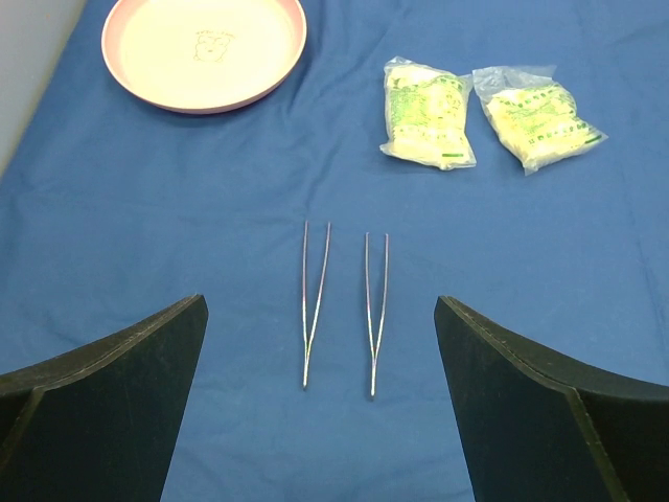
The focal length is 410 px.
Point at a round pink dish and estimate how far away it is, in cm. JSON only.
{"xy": [191, 56], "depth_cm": 42.8}
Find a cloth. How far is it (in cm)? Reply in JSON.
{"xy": [138, 206], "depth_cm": 35.7}
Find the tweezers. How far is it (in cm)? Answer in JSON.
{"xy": [307, 339], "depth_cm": 31.6}
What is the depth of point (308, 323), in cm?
32.1
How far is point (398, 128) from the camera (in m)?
0.362
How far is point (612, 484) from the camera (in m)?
0.059
